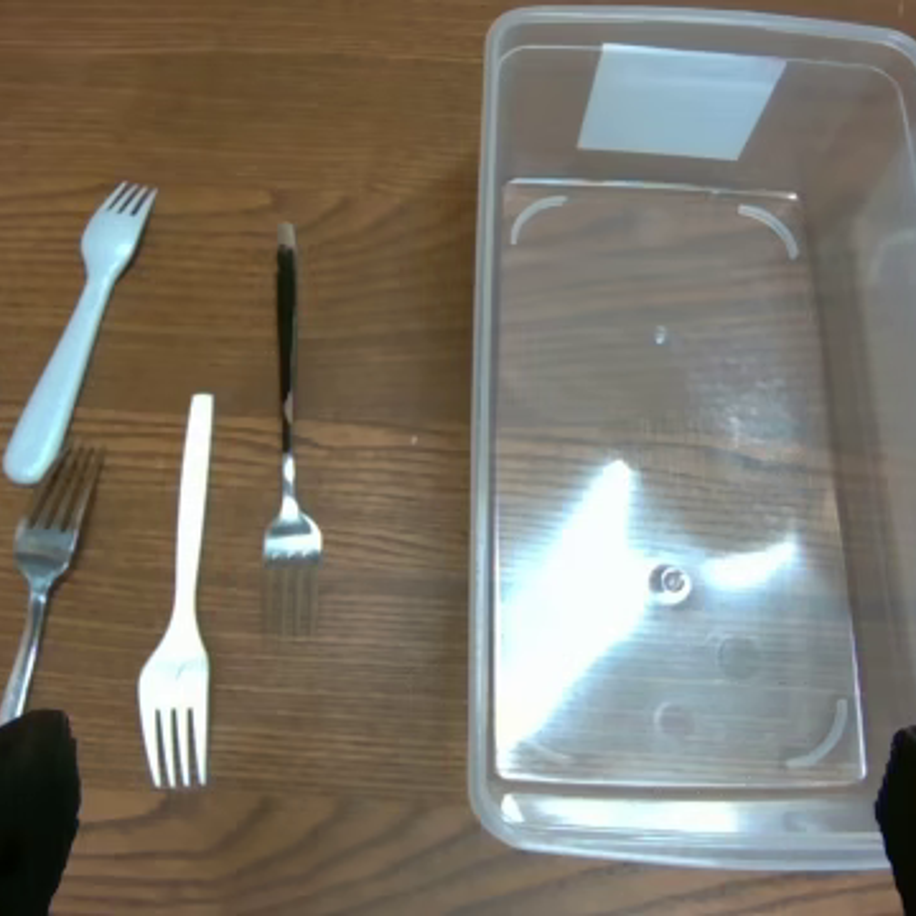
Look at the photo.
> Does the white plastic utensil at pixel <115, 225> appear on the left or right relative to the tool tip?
left
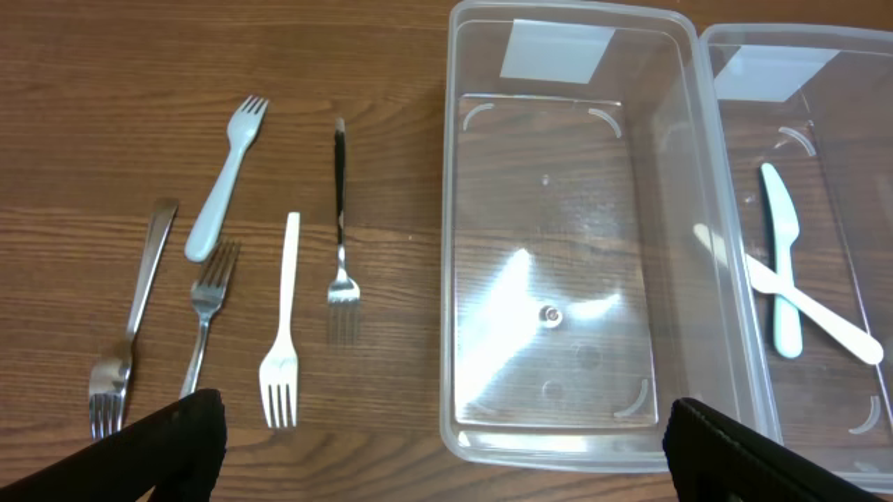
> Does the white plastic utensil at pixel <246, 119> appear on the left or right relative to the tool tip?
left
